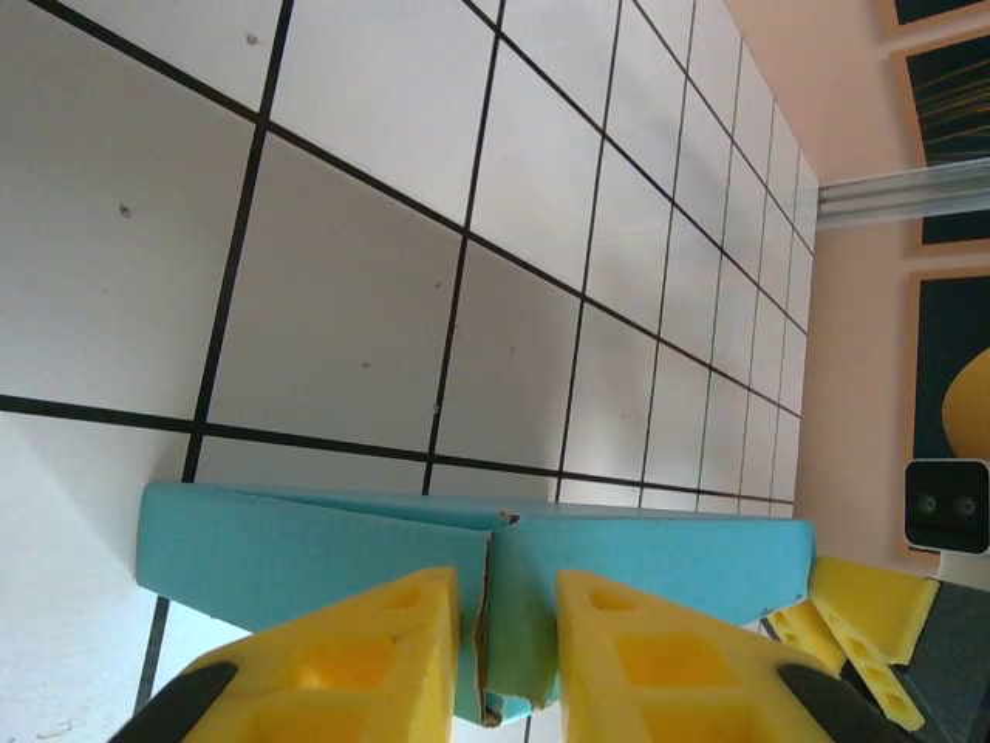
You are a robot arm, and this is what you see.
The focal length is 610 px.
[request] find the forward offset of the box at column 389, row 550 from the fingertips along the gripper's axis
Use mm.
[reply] 10mm
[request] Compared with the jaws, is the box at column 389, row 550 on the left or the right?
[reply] Left
